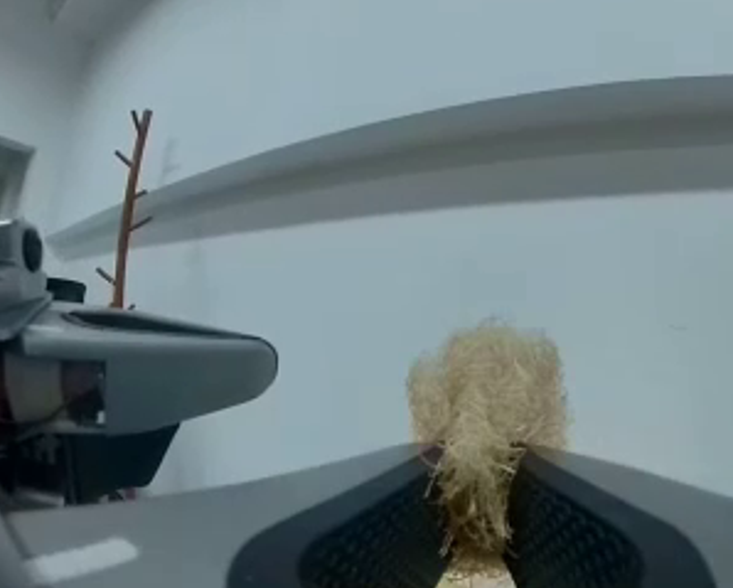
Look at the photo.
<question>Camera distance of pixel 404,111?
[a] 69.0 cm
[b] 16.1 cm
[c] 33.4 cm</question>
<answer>[a]</answer>
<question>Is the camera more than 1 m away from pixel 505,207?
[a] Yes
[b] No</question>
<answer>[b]</answer>
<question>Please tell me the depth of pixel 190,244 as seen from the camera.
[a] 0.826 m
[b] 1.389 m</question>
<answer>[b]</answer>
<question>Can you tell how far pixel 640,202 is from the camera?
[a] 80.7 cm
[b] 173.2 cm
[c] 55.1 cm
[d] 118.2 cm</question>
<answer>[c]</answer>
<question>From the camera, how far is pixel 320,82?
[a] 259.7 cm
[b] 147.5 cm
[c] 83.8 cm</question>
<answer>[c]</answer>
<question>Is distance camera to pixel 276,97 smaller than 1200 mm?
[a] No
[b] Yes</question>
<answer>[b]</answer>
